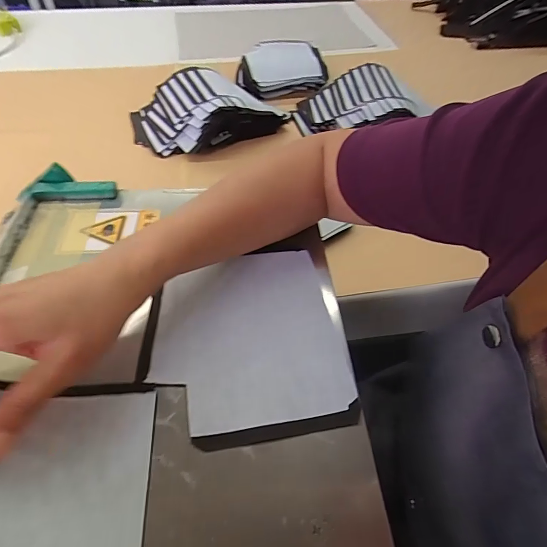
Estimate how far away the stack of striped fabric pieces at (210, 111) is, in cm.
72.0
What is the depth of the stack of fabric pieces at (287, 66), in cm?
87.0
